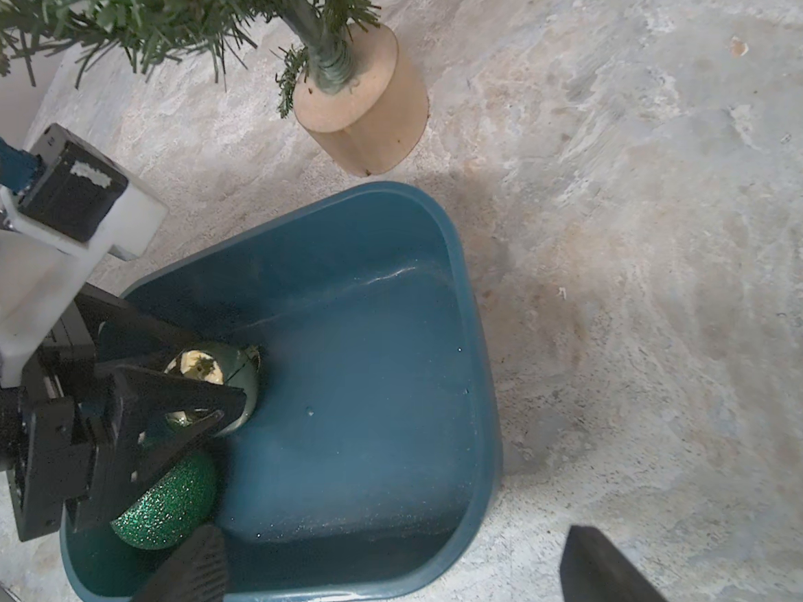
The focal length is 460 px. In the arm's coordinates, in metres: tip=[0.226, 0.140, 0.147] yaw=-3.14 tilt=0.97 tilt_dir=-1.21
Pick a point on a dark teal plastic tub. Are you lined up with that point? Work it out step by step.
Dark teal plastic tub: pixel (359, 468)
Spot straight below the gripper: (532, 525)
Error right in the picture: about -0.091 m
Error up in the picture: about 0.024 m
Picture right, in the arm's axes = (cos(yaw), sin(yaw)) = (cos(-3.14), sin(-3.14)) = (-1.000, -0.002)
Picture up, in the arm's axes = (-sin(yaw), cos(yaw)) = (0.002, -1.000)
Move = error right * picture right + error up * picture up = -0.091 * (-1.000, -0.002) + 0.024 * (0.002, -1.000) = (0.091, -0.024) m
Goal = tip + move = (0.226, 0.140) + (0.091, -0.024) = (0.317, 0.116) m
Length of the move = sqrt(0.091^2 + (-0.024)^2) = 0.094 m
Lined up (within 0.02 m)? 0.094 >= 0.02, so no
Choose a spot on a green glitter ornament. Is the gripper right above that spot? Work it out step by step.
Green glitter ornament: pixel (171, 511)
Spot straight below the gripper: (532, 525)
Error right in the picture: about -0.187 m
Error up in the picture: about 0.003 m
Picture right, in the arm's axes = (cos(yaw), sin(yaw)) = (cos(-3.14), sin(-3.14)) = (-1.000, -0.002)
Picture up, in the arm's axes = (-sin(yaw), cos(yaw)) = (0.002, -1.000)
Move = error right * picture right + error up * picture up = -0.187 * (-1.000, -0.002) + 0.003 * (0.002, -1.000) = (0.187, -0.003) m
Goal = tip + move = (0.226, 0.140) + (0.187, -0.003) = (0.413, 0.137) m
Length of the move = sqrt(0.187^2 + (-0.003)^2) = 0.187 m
Lined up (within 0.02 m)? 0.187 >= 0.02, so no
